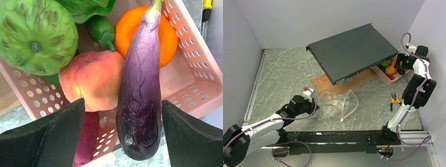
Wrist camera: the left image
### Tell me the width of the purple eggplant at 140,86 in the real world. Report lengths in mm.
36 millimetres

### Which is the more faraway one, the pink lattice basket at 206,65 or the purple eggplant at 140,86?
the pink lattice basket

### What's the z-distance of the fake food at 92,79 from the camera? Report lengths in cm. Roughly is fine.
16 centimetres

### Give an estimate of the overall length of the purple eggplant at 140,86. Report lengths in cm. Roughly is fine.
13 centimetres

